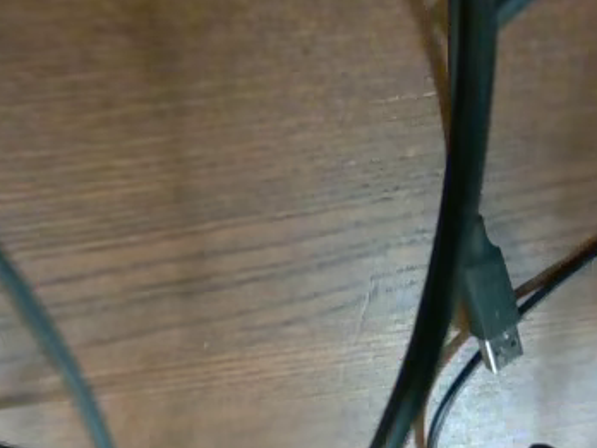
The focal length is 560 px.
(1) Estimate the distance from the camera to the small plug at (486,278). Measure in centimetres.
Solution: about 16.6 cm
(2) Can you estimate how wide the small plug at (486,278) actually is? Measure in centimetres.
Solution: about 1.5 cm
